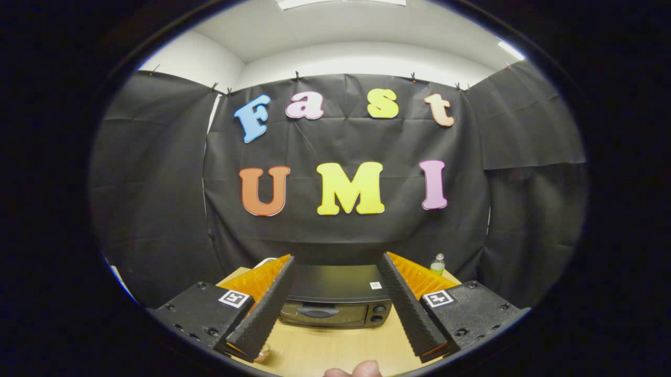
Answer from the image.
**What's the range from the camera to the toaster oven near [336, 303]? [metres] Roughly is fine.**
Approximately 0.34 metres.

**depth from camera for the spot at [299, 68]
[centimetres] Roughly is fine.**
Approximately 102 centimetres.

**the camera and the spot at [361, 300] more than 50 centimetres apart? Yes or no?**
No.

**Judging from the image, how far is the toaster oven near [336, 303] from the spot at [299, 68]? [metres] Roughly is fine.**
Approximately 1.71 metres.

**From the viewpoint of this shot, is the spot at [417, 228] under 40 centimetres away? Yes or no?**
No.

